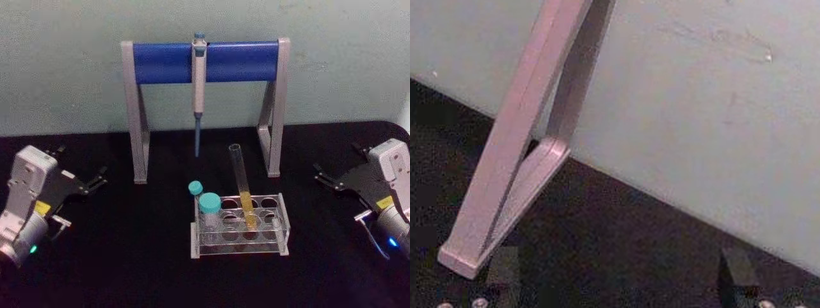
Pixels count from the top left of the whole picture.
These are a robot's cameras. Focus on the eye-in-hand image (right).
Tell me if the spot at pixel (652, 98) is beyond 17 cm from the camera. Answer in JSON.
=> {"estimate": true}
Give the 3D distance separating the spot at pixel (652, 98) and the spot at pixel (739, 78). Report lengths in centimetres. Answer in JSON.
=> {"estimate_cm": 7.1}
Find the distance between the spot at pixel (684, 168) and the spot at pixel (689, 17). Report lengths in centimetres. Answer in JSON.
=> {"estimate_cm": 13.0}
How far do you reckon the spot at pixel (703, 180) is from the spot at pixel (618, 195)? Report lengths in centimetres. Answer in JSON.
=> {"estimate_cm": 7.5}
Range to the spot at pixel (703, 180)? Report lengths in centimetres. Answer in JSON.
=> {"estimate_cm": 43.7}
